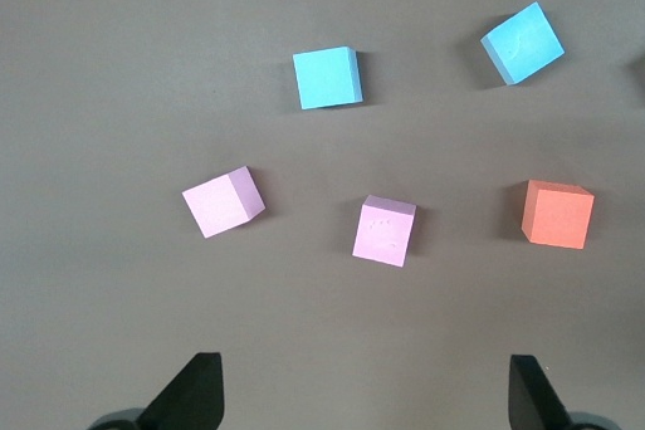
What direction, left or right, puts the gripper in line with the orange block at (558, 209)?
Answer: right
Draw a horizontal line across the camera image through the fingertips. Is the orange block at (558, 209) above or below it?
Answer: above
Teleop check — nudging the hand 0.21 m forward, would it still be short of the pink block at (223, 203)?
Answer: yes
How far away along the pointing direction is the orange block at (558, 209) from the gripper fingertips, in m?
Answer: about 0.373 m
